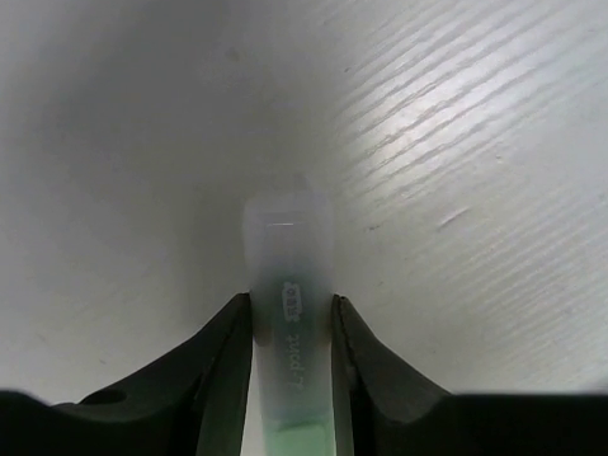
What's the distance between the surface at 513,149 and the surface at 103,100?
About 4.6 inches
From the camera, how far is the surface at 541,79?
About 5.3 inches
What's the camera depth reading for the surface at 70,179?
About 5.8 inches
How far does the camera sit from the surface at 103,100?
About 5.5 inches
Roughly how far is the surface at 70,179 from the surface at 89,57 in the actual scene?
About 1.4 inches
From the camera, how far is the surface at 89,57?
About 5.3 inches
